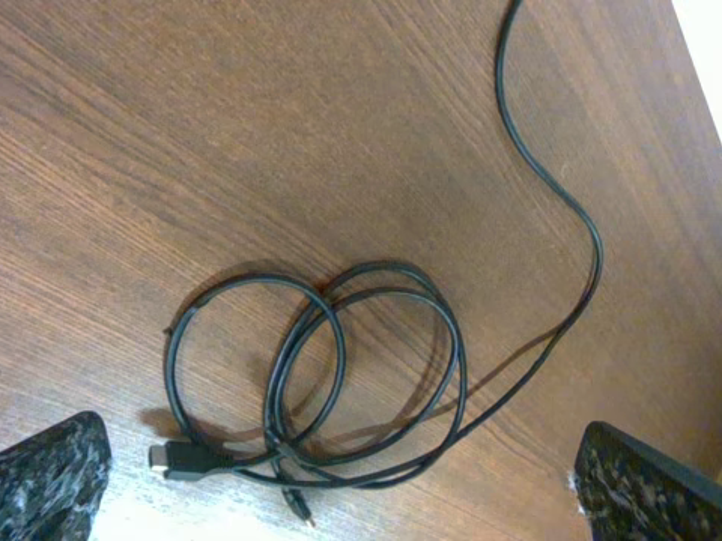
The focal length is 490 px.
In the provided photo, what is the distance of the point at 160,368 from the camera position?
27.2cm

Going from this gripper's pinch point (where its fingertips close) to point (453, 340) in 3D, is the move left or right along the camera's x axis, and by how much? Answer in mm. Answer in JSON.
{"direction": "right", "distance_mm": 75}

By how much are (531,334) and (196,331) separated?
0.303m

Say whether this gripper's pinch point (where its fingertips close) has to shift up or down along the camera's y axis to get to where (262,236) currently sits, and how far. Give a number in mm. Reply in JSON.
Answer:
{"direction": "up", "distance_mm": 54}

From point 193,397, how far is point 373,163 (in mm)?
183

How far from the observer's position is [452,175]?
355 millimetres

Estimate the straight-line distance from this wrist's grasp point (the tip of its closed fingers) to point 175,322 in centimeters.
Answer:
20.3

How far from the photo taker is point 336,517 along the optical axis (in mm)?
370

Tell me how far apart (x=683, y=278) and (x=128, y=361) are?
0.604m

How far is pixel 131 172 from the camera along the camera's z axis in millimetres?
243

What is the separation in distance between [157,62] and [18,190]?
0.089 m

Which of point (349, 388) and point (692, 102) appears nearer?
point (349, 388)

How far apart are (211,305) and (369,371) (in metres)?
0.130

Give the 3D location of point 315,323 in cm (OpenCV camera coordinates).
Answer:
(-3.0, 3.4, 31.6)

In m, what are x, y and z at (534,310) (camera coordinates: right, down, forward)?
(0.156, 0.036, 0.442)

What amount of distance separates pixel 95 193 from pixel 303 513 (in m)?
0.253

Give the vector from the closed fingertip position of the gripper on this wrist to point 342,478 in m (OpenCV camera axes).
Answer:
(-0.011, 0.119, 0.262)

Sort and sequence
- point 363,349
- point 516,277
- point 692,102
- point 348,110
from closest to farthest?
1. point 348,110
2. point 363,349
3. point 516,277
4. point 692,102

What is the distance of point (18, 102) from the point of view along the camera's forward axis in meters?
0.212

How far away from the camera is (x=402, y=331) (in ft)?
1.191

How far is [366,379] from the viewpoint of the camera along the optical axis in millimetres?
354

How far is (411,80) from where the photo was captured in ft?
1.047

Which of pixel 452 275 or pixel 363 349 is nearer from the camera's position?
pixel 363 349

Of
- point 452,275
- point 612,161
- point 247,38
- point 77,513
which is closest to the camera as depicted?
point 77,513

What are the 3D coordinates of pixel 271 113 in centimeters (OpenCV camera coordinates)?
(-5.1, -8.9, 27.5)

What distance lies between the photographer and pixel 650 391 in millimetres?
601

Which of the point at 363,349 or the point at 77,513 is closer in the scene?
the point at 77,513
